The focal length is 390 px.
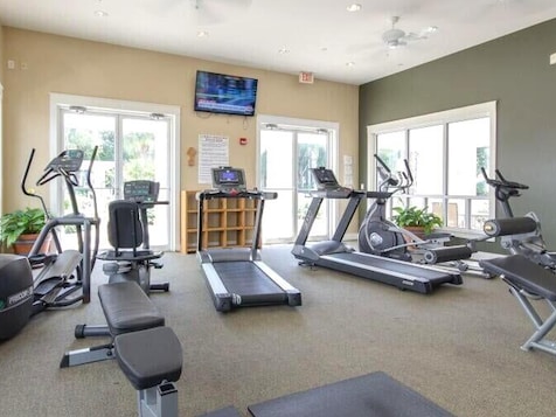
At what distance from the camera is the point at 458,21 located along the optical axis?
5.44m

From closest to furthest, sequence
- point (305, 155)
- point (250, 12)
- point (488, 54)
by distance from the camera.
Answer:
point (250, 12) → point (488, 54) → point (305, 155)

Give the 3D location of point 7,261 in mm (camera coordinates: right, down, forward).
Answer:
(-1938, 377, 2673)

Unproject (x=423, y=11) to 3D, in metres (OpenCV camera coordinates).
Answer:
(1.85, -2.52, 5.12)

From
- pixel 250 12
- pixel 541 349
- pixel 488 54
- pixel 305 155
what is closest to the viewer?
pixel 541 349

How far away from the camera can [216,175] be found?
5.20m

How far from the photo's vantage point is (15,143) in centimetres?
547

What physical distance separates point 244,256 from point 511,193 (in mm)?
3354

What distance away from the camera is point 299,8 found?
503 centimetres

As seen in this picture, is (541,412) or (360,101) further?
(360,101)

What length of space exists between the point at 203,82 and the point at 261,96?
3.86 feet

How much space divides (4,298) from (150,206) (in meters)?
1.67

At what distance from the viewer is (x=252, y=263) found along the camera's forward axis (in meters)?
4.97

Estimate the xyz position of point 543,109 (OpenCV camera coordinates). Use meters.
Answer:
(3.60, -1.35, 5.57)

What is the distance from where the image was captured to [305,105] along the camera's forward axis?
792cm

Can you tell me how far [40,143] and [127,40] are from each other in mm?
2072

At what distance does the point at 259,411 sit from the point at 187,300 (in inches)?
82.7

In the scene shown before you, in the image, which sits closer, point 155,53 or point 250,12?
point 250,12

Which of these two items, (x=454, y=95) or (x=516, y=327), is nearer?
(x=516, y=327)

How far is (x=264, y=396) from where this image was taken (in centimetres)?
211

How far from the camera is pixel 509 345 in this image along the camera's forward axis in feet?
9.59

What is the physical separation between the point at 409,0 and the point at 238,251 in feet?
12.4

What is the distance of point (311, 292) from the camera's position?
13.9ft
